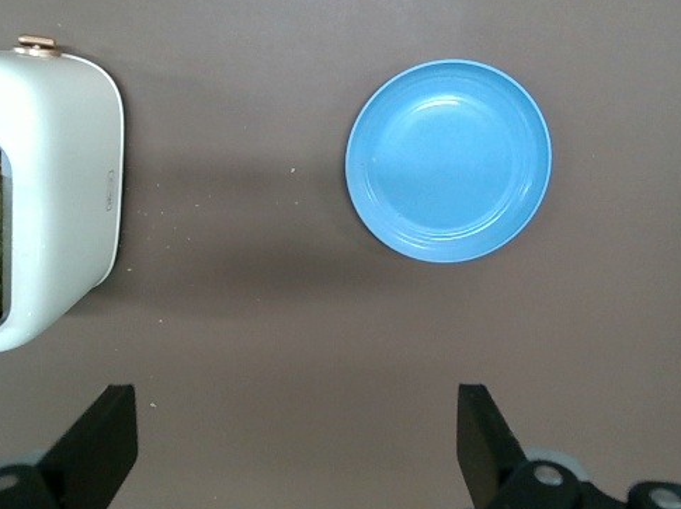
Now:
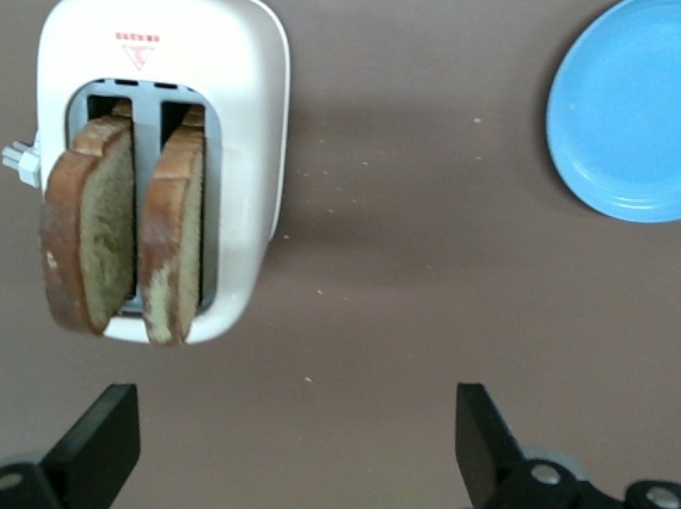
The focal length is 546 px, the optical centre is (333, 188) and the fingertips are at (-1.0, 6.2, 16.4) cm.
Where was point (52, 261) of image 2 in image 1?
out of view
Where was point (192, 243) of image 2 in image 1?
out of view
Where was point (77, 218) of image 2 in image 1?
out of view
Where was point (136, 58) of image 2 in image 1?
out of view
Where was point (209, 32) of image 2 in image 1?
[1, 91]
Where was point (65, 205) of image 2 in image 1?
out of view
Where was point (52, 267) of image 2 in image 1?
out of view
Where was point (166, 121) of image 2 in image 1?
out of view
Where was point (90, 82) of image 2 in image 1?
out of view
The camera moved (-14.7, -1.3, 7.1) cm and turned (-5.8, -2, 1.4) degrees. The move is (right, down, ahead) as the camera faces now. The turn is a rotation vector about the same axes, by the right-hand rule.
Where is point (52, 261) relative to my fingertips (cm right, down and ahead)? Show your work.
Same point in image 1: out of view, so can't triangulate
Estimated depth ≈ 25.6 cm
Right of the camera = (x − centre x) × depth ÷ focal length = (52 − 333) × 25.6 ÷ 546 = -13.2 cm
Down from the camera = (y − centre y) × depth ÷ focal length = (261 − 188) × 25.6 ÷ 546 = 3.4 cm
Offset = (right, down, depth) − fingertips = (-13.2, 3.4, 25.6) − (-1.0, 6.2, 16.4) = (-12.2, -2.8, 9.2) cm
Would closing now pinch that exact spot? no
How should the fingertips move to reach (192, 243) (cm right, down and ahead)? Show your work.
Same point in image 1: out of view, so can't triangulate
Estimated depth ≈ 29.3 cm
Right of the camera = (x − centre x) × depth ÷ focal length = (192 − 333) × 29.3 ÷ 546 = -7.6 cm
Down from the camera = (y − centre y) × depth ÷ focal length = (243 − 188) × 29.3 ÷ 546 = 3.0 cm
Offset = (right, down, depth) − fingertips = (-7.6, 3.0, 29.3) − (-1.0, 6.2, 16.4) = (-6.6, -3.2, 12.9) cm
Would closing now pinch that exact spot? no
